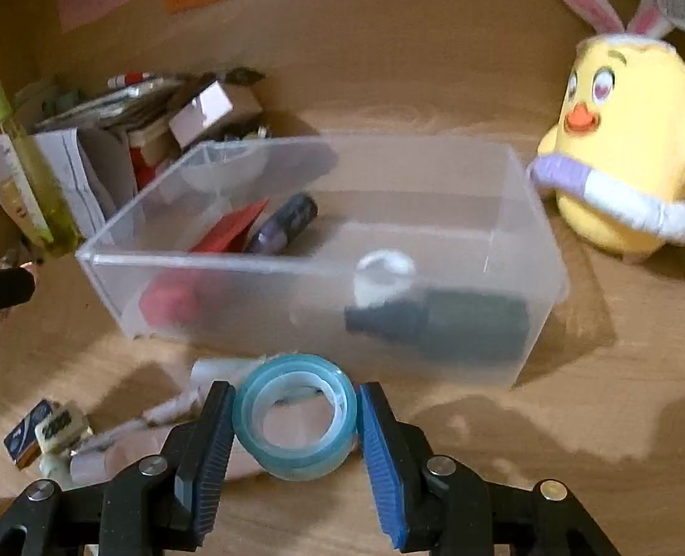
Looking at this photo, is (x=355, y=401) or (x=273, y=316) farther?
(x=273, y=316)

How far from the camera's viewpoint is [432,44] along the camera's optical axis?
1.033 ft

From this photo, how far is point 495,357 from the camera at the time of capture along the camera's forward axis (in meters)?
0.174

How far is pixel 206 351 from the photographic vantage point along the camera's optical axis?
0.228 meters

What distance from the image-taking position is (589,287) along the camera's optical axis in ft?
0.791

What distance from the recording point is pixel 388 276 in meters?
0.154

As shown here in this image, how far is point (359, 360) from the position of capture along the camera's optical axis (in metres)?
0.202

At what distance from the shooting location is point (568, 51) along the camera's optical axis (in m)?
0.276

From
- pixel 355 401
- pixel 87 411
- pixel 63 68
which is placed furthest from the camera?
pixel 63 68

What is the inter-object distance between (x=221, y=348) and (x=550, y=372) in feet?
0.652

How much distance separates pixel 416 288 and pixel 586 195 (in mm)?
157

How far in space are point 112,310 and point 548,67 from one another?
1.410 ft

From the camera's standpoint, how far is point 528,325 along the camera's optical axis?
0.506ft

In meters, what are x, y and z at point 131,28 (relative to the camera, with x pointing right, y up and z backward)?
(-0.242, 0.311, -0.341)

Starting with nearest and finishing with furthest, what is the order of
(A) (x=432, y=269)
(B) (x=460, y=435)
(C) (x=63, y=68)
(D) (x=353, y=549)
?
(D) (x=353, y=549)
(B) (x=460, y=435)
(A) (x=432, y=269)
(C) (x=63, y=68)

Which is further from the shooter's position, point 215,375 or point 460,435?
point 215,375

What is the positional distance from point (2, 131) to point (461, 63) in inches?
18.13

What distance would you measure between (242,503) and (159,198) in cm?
21.7

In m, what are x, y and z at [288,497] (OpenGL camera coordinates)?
(-0.023, -0.101, -0.155)

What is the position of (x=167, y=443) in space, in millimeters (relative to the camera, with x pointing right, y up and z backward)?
(-44, -42, -83)

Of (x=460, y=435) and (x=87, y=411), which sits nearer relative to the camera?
(x=460, y=435)

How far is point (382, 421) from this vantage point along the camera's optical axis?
0.098 meters
